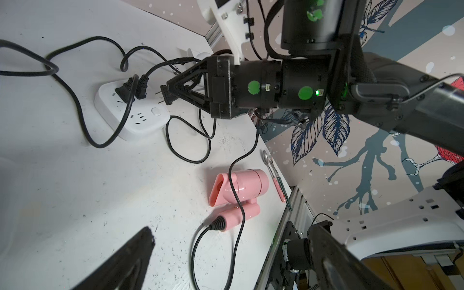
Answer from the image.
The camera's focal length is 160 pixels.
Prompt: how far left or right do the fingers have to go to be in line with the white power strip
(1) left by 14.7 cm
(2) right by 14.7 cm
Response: (1) left by 14.7 cm

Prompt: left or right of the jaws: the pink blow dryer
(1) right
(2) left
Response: (1) right

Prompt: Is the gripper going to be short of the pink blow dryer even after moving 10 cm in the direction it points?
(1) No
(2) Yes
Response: (2) Yes

